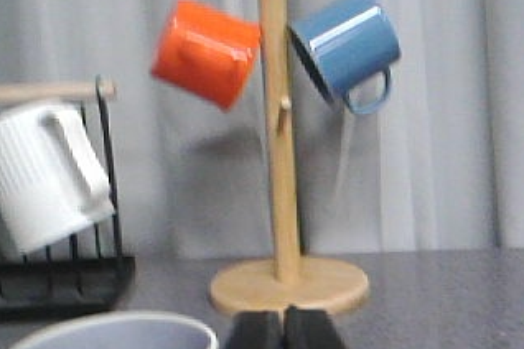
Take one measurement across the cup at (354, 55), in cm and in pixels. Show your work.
Real span ≈ 7.2 cm
Edges: (312, 77), (395, 35)
Span in pixels = √((395 - 312)² + (77 - 35)²) = 93 px
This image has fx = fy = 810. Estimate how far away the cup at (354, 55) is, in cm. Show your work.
Distance = focal length · real span / span in pixels = 810 · 7.2 / 93 = 62.7 cm
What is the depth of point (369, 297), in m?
0.65
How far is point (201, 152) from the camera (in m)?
0.79
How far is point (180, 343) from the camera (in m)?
0.35
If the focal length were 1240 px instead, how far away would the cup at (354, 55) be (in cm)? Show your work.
Distance = focal length · real span / span in pixels = 1240 · 7.2 / 93 = 96.0 cm
